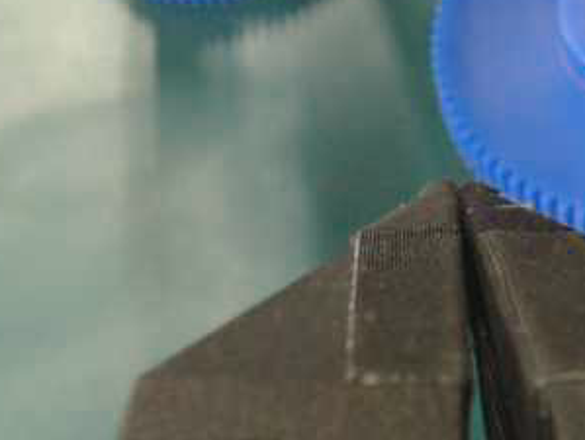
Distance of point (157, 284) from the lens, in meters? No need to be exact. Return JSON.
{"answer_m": 0.37}
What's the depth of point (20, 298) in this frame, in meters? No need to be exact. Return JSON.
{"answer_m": 0.38}
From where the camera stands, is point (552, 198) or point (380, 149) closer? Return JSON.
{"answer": "point (552, 198)"}
